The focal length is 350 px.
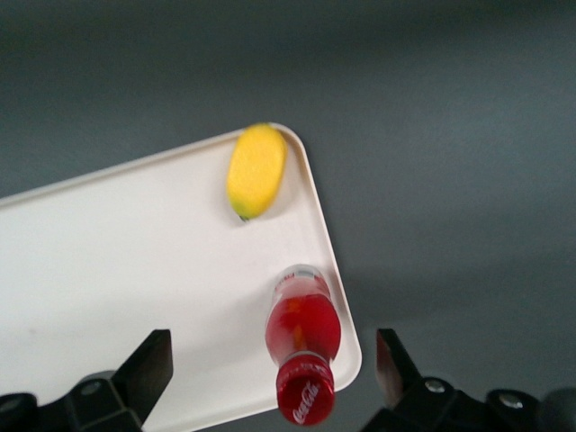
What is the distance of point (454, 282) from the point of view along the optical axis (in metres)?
0.351

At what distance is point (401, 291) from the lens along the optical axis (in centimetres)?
35.1

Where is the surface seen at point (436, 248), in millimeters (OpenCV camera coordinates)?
(147, 33, 350)

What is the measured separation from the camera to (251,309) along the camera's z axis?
35.1 centimetres

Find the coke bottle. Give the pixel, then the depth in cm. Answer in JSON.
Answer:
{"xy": [304, 351], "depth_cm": 19.9}

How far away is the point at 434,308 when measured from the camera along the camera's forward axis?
35.2 cm

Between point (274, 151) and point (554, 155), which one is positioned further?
point (554, 155)

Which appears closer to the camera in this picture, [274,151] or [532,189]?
[274,151]

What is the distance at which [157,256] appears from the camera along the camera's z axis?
34.9 centimetres

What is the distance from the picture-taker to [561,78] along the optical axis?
1.136 ft

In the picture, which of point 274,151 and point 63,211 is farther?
point 63,211

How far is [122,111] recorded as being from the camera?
34.5 centimetres

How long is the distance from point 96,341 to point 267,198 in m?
0.234

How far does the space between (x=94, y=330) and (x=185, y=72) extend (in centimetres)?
27.8

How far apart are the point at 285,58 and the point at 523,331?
0.369 meters

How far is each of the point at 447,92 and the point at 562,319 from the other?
26.1cm

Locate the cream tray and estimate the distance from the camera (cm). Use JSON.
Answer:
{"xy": [135, 270], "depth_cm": 34.9}

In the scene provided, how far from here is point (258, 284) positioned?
35.0 cm

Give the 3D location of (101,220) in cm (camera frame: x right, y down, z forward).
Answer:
(-19.3, 0.4, 34.8)
